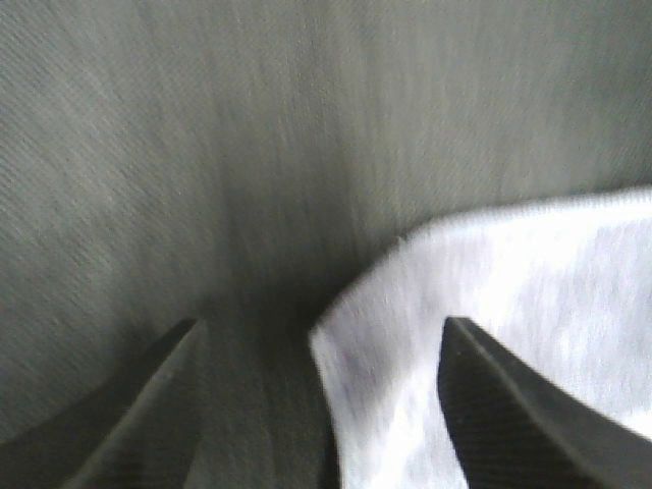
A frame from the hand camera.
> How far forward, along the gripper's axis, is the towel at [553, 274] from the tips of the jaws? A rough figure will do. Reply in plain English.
Along where the gripper points, the separation between its tips and the towel is 0.05 metres.
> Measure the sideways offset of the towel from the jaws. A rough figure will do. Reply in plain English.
In the left-right direction, the towel is displaced from the claw by 0.08 metres right.
